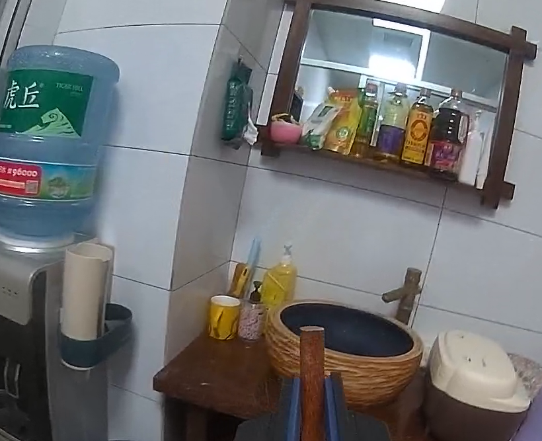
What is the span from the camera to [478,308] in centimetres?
110.1

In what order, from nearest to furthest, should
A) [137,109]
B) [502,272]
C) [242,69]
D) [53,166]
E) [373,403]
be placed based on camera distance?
[53,166]
[373,403]
[137,109]
[242,69]
[502,272]

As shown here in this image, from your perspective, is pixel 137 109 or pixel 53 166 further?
pixel 137 109

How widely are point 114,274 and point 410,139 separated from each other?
834 mm

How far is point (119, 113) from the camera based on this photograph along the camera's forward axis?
878 mm

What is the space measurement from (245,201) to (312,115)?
33.0cm

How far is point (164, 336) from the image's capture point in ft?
2.924

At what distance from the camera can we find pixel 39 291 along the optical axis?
0.651 metres

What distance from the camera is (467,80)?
107.8 centimetres

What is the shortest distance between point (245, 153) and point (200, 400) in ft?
2.318

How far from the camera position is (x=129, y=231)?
2.925 ft

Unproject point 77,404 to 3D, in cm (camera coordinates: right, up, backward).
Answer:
(-46.9, -40.8, -80.3)

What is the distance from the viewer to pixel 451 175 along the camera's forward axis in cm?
99.8

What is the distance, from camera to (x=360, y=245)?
117.4cm

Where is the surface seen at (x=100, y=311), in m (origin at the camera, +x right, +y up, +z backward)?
(-0.328, -0.163, -0.713)

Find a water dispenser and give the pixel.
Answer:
[8, 341]

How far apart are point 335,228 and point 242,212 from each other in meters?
0.286
